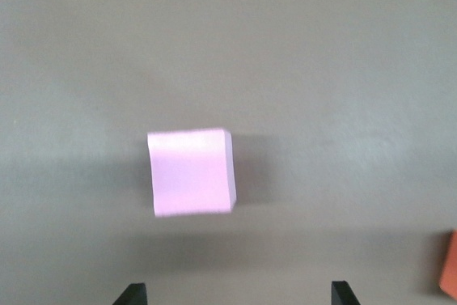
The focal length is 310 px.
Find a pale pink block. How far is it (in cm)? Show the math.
Location: (191, 160)
Endpoints: (189, 130), (194, 212)
Size in the image = sqrt((194 - 189)^2 + (212 - 130)^2) = 82 px
Real size ≈ 6.2 cm
Distance = focal length * real size / size in the image = 310 * 6.2 / 82 = 23.4 cm
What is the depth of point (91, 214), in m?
0.298
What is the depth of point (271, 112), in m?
0.295
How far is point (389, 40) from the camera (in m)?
0.293
